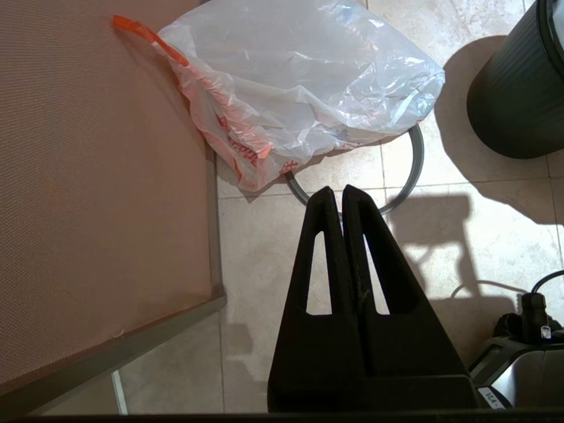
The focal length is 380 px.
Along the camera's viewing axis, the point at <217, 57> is 47.4 centimeters out.
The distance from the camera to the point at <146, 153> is 44.3 centimeters.
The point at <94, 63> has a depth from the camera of 35.1 centimeters.
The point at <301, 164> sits 64.9 centimeters from the camera.
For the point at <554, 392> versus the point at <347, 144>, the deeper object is the point at <347, 144>.
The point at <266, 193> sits 70.2 centimeters from the camera.
